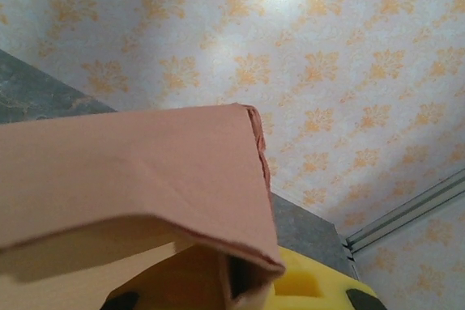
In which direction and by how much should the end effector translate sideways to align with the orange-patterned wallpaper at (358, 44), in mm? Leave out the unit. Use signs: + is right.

158

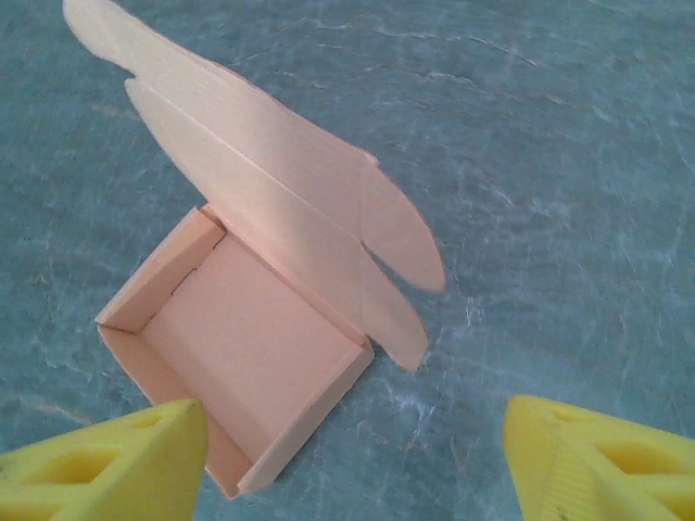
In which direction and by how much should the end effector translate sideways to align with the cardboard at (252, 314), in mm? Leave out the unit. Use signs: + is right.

-70

